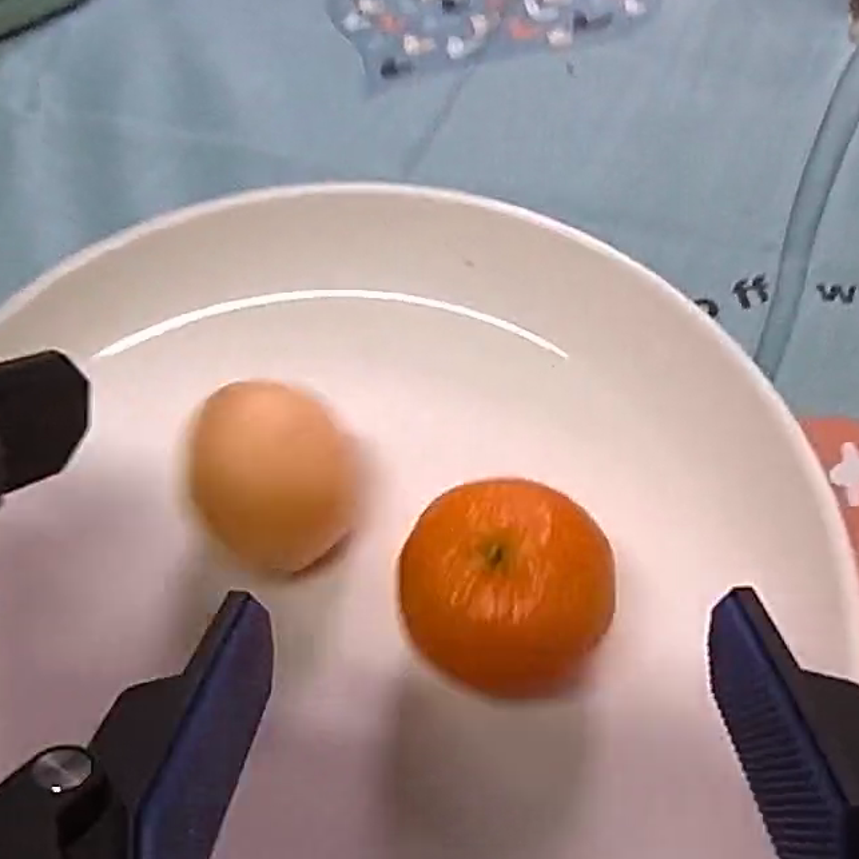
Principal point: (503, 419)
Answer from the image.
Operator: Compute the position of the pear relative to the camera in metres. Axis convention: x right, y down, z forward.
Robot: (-0.051, 0.017, 0.183)
